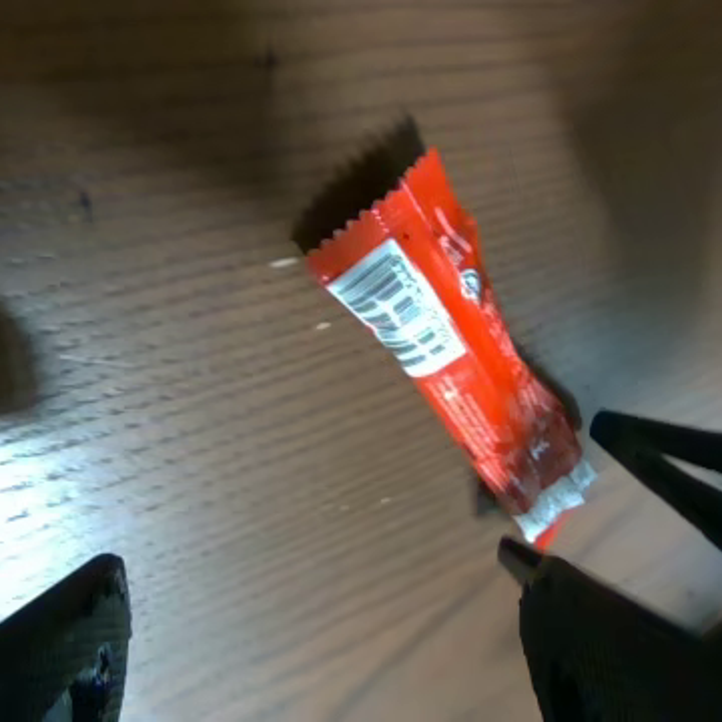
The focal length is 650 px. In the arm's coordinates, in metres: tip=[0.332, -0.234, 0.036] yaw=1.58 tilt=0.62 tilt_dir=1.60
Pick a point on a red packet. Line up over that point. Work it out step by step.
Red packet: at (394, 257)
Going straight down, the gripper lands at: (185, 450)
Gap right in the image ≈ 0.040 m
Gap up in the image ≈ 0.037 m
Image right, in the arm's axes = (cos(yaw), sin(yaw)) = (cos(1.58), sin(1.58)) = (-0.009, 1.000)
Image up, in the arm's axes = (-sin(yaw), cos(yaw)) = (-1.000, -0.009)
Move = gap right · image right + gap up · image up = 0.040 · (-0.009, 1.000) + 0.037 · (-1.000, -0.009) = (-0.037, 0.040) m
Target = tip + move = (0.332, -0.234) + (-0.037, 0.040) = (0.295, -0.194) m
Distance to move = √((-0.037)² + 0.040²) = 0.054 m
Lined up before moving (within 0.02 m)? 0.054 ≥ 0.02, so no
